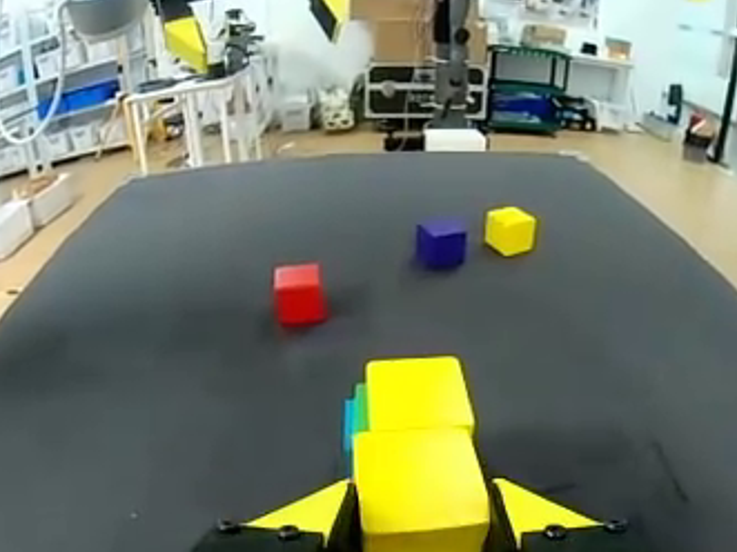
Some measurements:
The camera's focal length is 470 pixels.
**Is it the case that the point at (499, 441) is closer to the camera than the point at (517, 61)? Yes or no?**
yes

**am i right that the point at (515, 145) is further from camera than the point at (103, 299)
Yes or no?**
yes

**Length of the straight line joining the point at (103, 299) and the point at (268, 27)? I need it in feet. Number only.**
13.6

